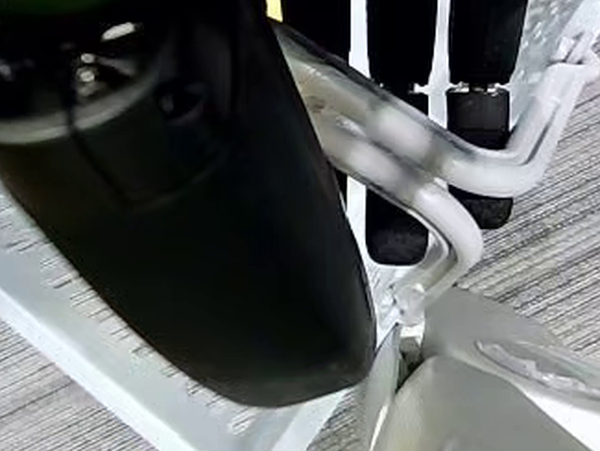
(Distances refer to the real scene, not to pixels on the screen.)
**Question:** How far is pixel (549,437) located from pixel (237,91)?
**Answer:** I'd say 4.5 inches.

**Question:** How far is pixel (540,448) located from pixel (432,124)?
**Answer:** I'd say 3.0 inches.

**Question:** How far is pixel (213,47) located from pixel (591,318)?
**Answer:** I'd say 22.4 inches.

